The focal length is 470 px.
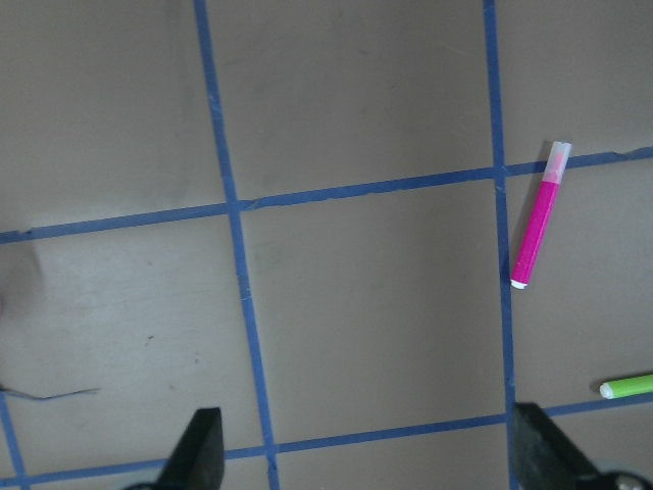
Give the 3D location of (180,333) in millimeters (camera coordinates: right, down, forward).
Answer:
(-138, 82, 440)

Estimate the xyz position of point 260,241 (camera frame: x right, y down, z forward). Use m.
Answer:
(-0.061, -0.003, 0.425)

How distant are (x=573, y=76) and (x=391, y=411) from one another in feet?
1.132

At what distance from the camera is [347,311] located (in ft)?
1.443

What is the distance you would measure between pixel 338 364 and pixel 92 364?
23.1cm

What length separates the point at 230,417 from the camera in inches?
18.01

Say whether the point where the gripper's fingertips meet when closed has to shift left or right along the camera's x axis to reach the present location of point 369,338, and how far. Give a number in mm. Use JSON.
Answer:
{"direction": "right", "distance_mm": 27}

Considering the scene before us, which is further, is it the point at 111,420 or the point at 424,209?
the point at 111,420

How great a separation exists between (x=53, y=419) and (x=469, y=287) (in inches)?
16.35

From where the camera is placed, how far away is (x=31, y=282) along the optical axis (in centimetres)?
42.8

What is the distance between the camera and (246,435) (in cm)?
46.1

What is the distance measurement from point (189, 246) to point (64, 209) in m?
0.112

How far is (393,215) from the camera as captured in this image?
424 mm

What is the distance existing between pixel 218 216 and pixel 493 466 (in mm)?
364

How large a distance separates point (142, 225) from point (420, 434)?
1.081ft

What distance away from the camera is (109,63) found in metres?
0.394

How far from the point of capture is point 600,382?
0.459 metres

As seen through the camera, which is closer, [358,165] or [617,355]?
[358,165]

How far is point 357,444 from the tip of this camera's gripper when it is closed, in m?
0.336

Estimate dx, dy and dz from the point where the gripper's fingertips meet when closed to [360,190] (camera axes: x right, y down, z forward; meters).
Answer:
(0.016, -0.106, 0.259)

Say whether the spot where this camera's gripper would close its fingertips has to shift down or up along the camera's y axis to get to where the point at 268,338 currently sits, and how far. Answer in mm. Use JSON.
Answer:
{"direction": "down", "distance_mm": 30}

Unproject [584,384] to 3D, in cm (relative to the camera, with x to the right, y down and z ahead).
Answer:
(24.8, 13.5, 45.9)

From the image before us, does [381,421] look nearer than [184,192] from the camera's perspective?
No

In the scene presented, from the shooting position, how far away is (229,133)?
0.407m

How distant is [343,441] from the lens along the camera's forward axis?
0.465 m
